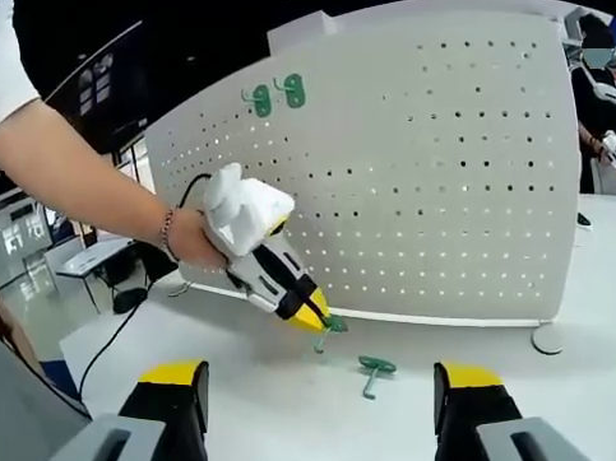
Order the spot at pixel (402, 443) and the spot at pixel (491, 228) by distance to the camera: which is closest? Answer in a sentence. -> Comparing the spot at pixel (402, 443) and the spot at pixel (491, 228), the smaller distance from the camera belongs to the spot at pixel (402, 443).
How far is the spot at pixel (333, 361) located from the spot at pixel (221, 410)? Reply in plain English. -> Straight-line distance, the spot at pixel (333, 361) to the spot at pixel (221, 410): 146 millimeters.
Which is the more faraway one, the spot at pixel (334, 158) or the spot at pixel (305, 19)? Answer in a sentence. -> Comparing the spot at pixel (305, 19) and the spot at pixel (334, 158), the more distant object is the spot at pixel (305, 19).
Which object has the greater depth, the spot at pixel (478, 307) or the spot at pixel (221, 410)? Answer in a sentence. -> Of the spot at pixel (478, 307) and the spot at pixel (221, 410), the more distant from the viewpoint is the spot at pixel (478, 307).
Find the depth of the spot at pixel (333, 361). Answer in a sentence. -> The depth at the spot at pixel (333, 361) is 295 millimeters.
